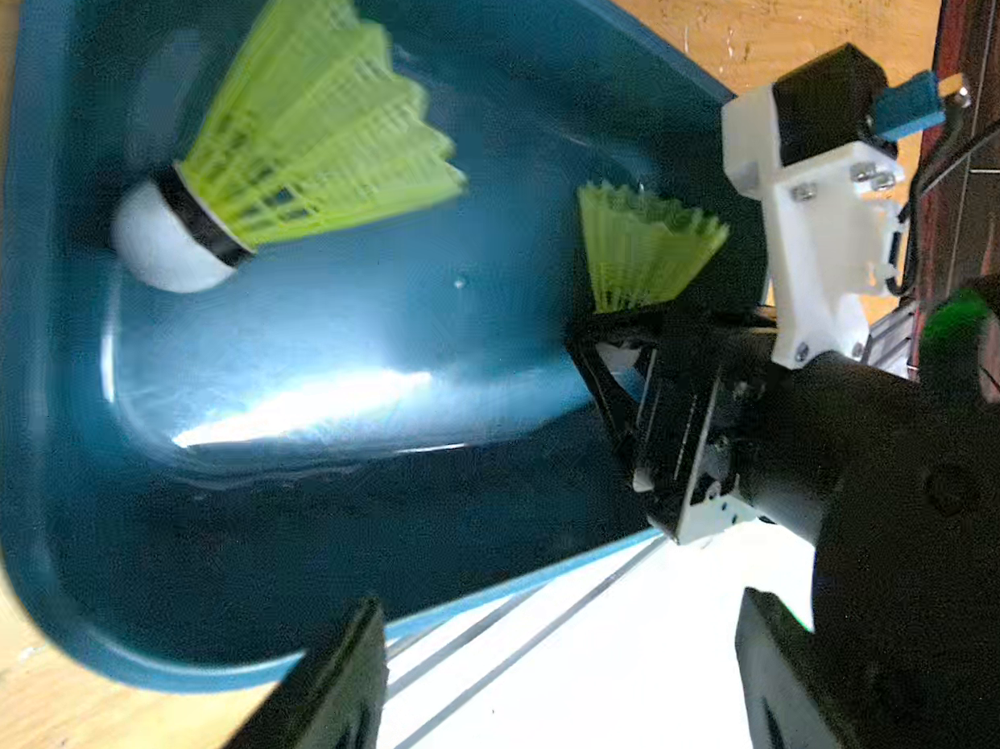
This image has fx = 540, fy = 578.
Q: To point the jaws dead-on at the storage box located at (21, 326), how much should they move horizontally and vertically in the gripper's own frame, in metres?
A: Shift 0.082 m to the left and 0.048 m up.
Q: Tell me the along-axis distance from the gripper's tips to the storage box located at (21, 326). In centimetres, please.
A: Roughly 1.2 cm.
